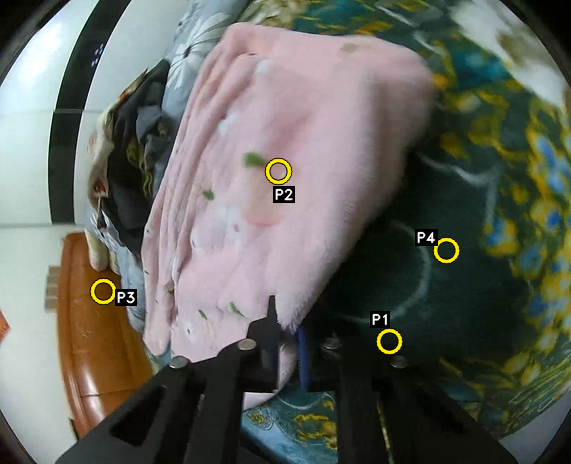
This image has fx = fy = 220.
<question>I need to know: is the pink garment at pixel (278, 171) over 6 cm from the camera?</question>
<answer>Yes</answer>
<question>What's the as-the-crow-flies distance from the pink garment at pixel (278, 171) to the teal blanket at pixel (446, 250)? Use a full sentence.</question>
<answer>Going straight from the pink garment at pixel (278, 171) to the teal blanket at pixel (446, 250) covers 9.4 cm.</answer>
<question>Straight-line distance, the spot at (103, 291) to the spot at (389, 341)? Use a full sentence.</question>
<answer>The spot at (103, 291) and the spot at (389, 341) are 159.2 cm apart.</answer>
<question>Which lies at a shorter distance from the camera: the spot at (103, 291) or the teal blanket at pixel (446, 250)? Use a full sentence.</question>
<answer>Of the spot at (103, 291) and the teal blanket at pixel (446, 250), the lower depth value goes to the teal blanket at pixel (446, 250).</answer>
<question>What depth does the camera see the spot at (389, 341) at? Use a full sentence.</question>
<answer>Measured from the camera, the spot at (389, 341) is 9.7 cm away.</answer>
